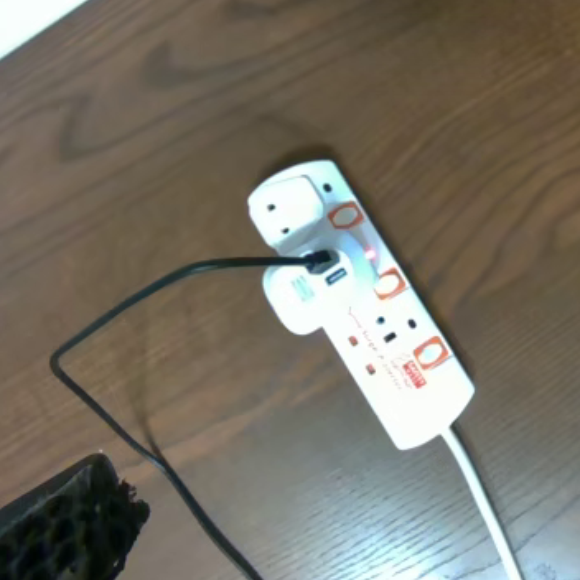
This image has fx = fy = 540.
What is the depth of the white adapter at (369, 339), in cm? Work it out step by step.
True size ≈ 20.5 cm
Edges: (268, 180), (432, 437)
Size in the image = √((432 - 268)² + (437 - 180)²) = 305 px
Depth = focal length × true size / size in the image = 540 × 20.5 / 305 = 36.3 cm
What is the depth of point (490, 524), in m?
0.37
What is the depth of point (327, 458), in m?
0.39
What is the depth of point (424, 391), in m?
0.35
